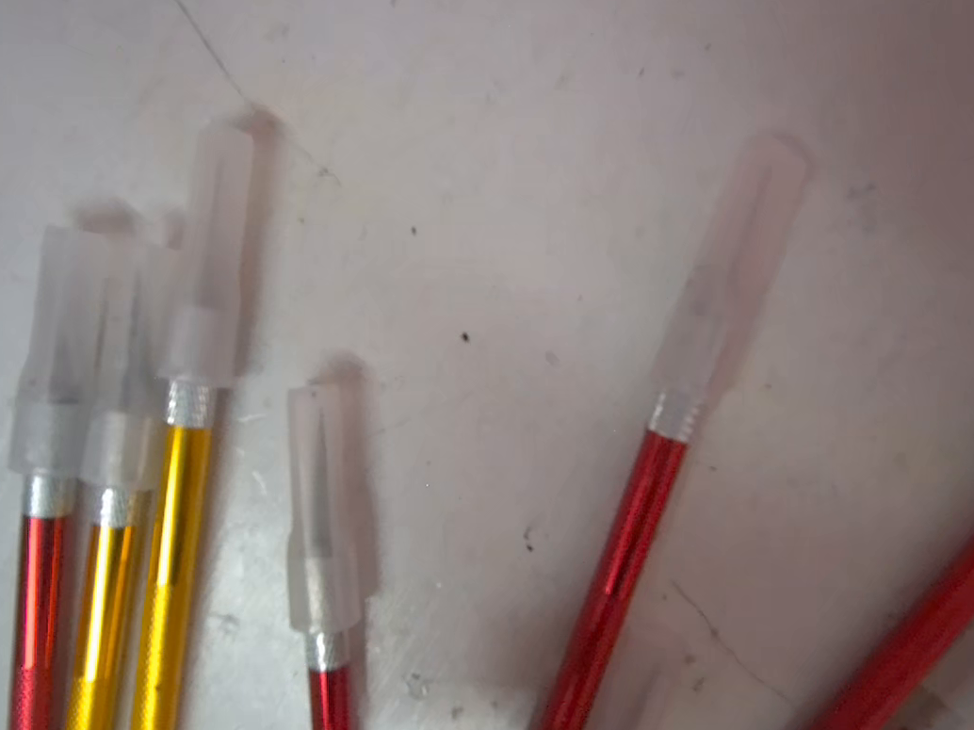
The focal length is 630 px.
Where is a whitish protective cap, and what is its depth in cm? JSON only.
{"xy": [72, 257], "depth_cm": 11.6}
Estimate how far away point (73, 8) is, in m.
0.111
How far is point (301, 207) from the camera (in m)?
0.114
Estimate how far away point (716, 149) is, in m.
0.111
